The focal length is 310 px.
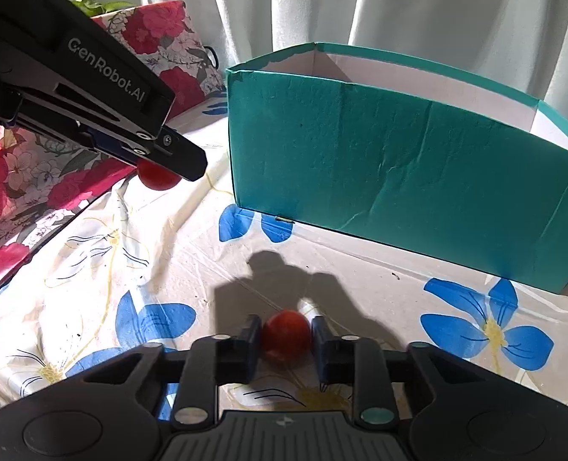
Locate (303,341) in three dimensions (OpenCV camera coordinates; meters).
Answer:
(0.008, 0.046, 0.125)

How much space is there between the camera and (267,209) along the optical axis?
0.789 ft

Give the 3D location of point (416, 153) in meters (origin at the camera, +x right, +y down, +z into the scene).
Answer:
(0.077, -0.046, 0.169)

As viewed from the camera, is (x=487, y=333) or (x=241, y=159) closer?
(x=487, y=333)

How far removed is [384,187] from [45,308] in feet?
0.79

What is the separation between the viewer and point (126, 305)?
0.574 feet

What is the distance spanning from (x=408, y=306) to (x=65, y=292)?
0.23 metres

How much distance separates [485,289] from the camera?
187mm

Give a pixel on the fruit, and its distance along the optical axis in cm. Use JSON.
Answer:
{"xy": [156, 177], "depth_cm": 15.3}

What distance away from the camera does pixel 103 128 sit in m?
0.10

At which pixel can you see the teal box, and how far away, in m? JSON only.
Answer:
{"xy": [386, 153], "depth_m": 0.177}

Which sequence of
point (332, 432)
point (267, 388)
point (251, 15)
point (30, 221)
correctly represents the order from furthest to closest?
point (251, 15) > point (30, 221) > point (267, 388) > point (332, 432)

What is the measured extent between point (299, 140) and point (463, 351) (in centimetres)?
16.2

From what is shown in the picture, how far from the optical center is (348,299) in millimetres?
184

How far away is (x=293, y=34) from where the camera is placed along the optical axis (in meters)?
0.45

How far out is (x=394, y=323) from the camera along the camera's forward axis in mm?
170

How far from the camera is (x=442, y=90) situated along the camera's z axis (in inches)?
12.00

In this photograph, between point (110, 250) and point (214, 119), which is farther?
point (214, 119)

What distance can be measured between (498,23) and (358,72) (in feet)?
0.92
